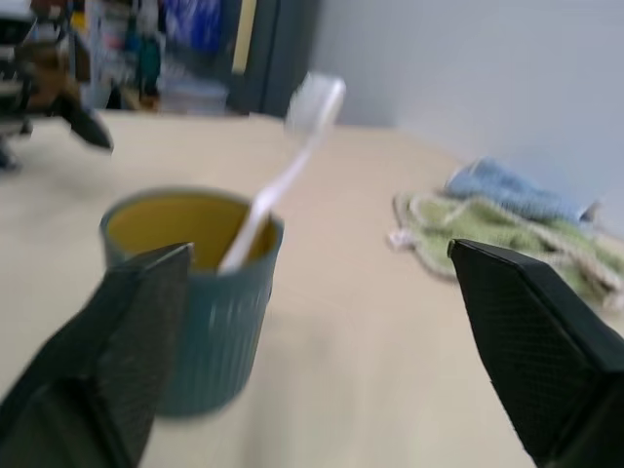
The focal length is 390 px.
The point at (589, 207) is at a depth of 589 mm.
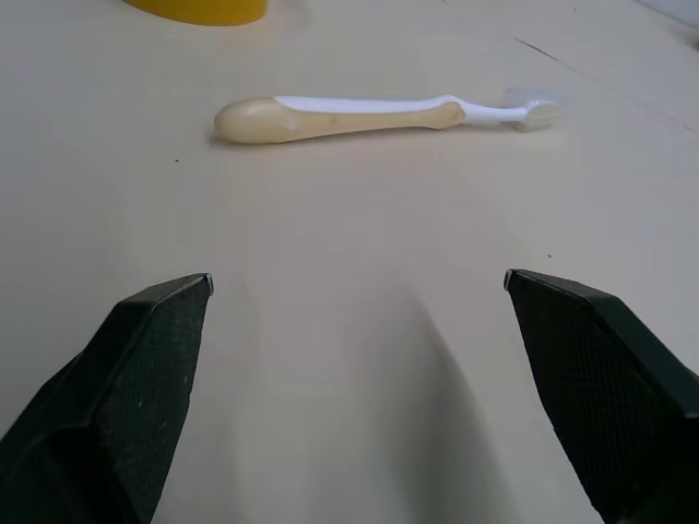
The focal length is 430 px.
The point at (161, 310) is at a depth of 74 mm.
